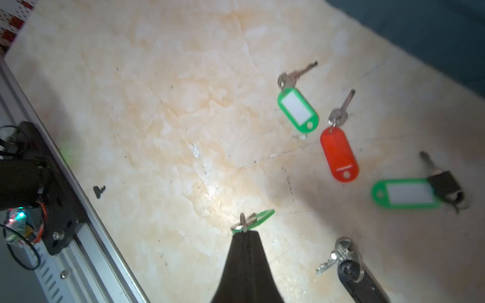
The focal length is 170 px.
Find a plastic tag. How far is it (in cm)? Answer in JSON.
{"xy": [293, 104], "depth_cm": 17.3}
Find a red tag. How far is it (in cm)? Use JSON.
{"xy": [341, 159], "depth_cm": 15.5}
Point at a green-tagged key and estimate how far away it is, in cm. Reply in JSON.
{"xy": [408, 194], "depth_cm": 14.0}
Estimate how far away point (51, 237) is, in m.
0.224
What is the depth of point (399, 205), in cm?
14.2
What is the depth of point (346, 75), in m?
0.162
